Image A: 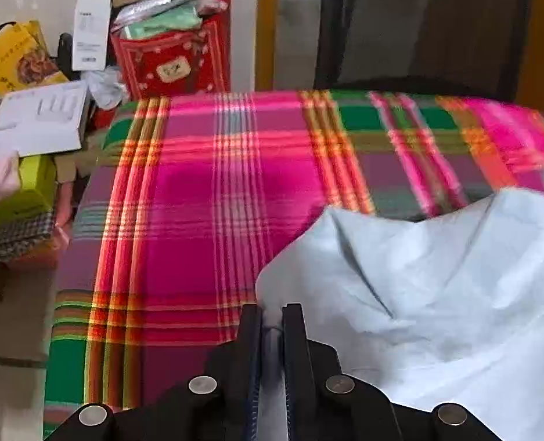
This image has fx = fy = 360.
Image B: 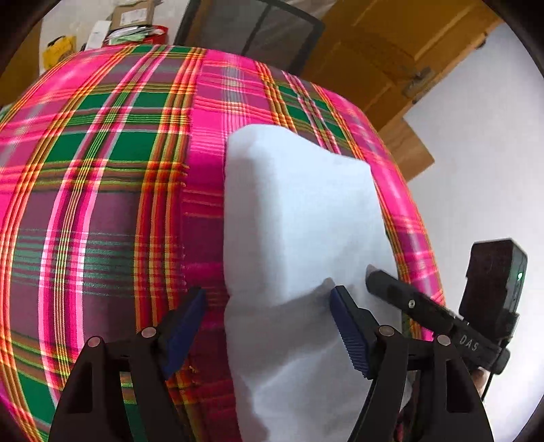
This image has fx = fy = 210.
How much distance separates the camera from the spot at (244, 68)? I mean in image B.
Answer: Along the camera's viewing axis, the spot at (244, 68) is 28.1 centimetres out.
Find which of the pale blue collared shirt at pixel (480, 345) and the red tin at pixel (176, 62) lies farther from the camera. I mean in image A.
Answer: Of the pale blue collared shirt at pixel (480, 345) and the red tin at pixel (176, 62), the one with the larger depth is the red tin.
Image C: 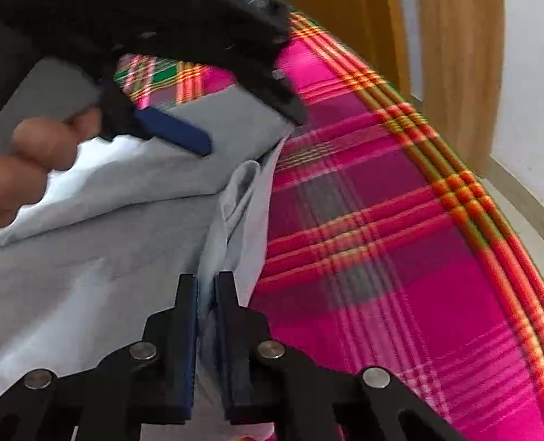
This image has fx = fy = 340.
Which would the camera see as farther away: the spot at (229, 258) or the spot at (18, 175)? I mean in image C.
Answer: Between the spot at (229, 258) and the spot at (18, 175), the object deeper in the scene is the spot at (229, 258).
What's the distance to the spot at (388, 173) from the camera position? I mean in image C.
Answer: Relative to the camera, the spot at (388, 173) sits at a depth of 18.7 centimetres.
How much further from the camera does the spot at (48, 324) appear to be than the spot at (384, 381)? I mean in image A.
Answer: Seen from the camera, the spot at (48, 324) lies further off than the spot at (384, 381) by about 68.7 centimetres.
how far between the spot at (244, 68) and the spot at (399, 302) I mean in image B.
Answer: The straight-line distance between the spot at (244, 68) and the spot at (399, 302) is 39.7 centimetres.
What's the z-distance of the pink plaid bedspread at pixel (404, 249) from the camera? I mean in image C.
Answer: The camera sees the pink plaid bedspread at pixel (404, 249) at a depth of 15.5 centimetres.
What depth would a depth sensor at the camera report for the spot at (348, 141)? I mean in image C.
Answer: The range from the camera to the spot at (348, 141) is 21.3 centimetres.
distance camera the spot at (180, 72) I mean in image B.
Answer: The estimated depth of the spot at (180, 72) from the camera is 20.7 centimetres.
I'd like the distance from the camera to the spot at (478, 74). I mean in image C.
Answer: The estimated depth of the spot at (478, 74) from the camera is 75.6 centimetres.
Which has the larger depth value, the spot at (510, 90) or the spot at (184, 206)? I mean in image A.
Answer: Of the spot at (510, 90) and the spot at (184, 206), the more distant from the viewpoint is the spot at (510, 90).
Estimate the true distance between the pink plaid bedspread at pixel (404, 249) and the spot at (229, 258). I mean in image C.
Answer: The segment joining the pink plaid bedspread at pixel (404, 249) and the spot at (229, 258) has a length of 8.2 centimetres.
